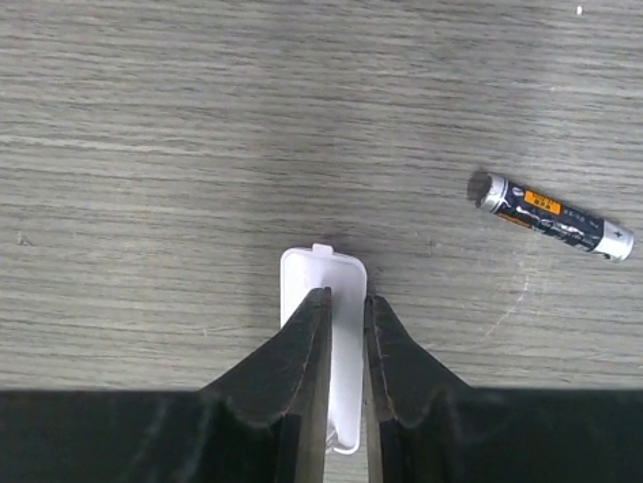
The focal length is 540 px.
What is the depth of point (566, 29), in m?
0.136
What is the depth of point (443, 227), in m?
0.149
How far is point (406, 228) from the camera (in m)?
0.149
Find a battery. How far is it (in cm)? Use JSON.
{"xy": [510, 201], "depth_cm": 13.7}
